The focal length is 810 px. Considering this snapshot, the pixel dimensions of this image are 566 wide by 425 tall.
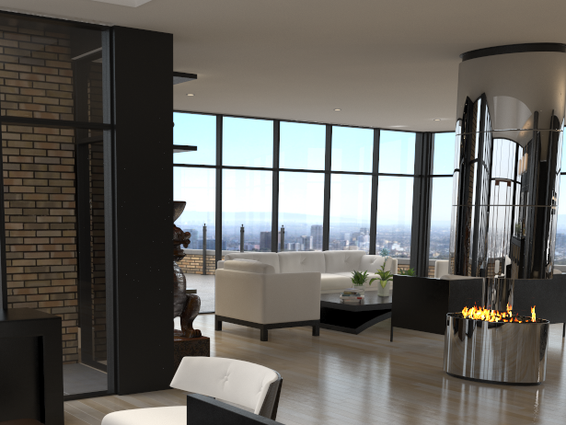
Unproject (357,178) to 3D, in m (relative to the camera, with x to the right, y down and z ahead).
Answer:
(1.16, -0.52, 13.05)

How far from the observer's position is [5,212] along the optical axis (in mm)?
5662

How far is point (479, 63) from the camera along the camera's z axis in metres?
6.99

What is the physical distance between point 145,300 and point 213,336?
3096 millimetres

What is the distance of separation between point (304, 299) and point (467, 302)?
242cm

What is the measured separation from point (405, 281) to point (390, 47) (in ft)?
9.50

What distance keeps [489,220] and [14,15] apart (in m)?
3.96

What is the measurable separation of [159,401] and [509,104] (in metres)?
3.63

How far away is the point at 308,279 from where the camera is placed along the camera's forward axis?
927 centimetres

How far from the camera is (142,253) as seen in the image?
6205 millimetres

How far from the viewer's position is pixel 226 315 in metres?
9.46

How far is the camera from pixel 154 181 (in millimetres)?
6271

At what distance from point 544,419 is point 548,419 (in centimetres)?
3

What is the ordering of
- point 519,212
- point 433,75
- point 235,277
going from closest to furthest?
point 519,212
point 433,75
point 235,277

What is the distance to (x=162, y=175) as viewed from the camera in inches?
249

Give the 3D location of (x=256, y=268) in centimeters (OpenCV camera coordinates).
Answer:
(-30, 62, 911)

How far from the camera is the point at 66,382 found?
5922 millimetres

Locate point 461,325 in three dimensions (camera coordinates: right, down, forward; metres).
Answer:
(1.53, 0.97, 7.02)

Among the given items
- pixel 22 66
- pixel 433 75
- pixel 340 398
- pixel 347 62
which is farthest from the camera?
pixel 433 75

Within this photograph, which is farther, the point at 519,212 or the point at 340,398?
the point at 519,212

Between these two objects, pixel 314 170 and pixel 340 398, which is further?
pixel 314 170

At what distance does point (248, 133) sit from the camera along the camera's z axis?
1178 centimetres

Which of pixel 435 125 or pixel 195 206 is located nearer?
pixel 195 206
